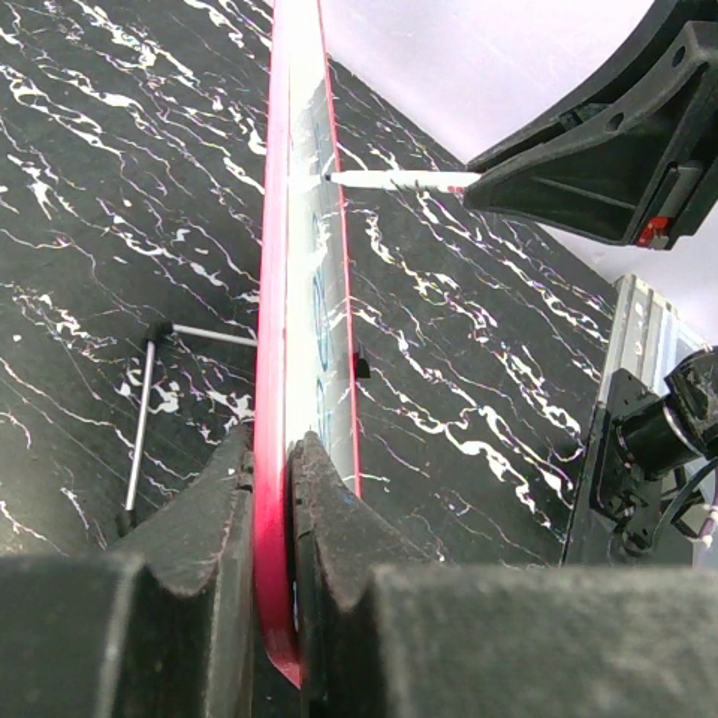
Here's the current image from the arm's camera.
Point to a thin metal rod.
<139, 434>
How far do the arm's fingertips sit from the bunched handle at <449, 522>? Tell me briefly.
I can't find the bunched handle in this picture.
How far is the board at <302, 301> laterally from where the fingertips are? Use a full sentence.
The off-center distance of the board at <302, 301> from the gripper centerline is 0.7 centimetres to the right.
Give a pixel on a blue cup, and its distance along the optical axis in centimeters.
The camera can't see the blue cup from here.
